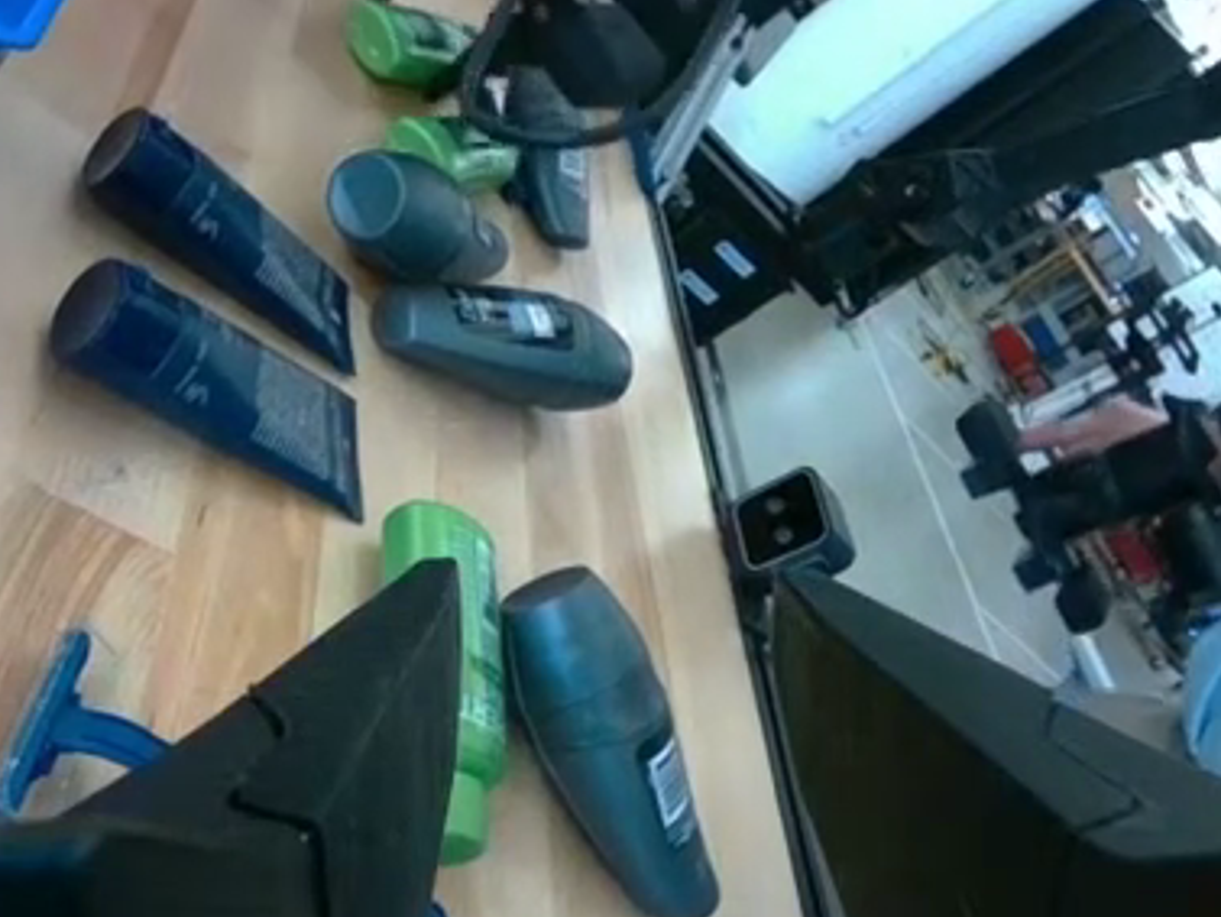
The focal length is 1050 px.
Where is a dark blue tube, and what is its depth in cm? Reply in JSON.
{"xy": [137, 335], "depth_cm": 24.1}
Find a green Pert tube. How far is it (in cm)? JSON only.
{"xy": [432, 529], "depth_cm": 28.8}
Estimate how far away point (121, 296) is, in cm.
24.0
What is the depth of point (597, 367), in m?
0.386
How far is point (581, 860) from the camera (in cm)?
29.0
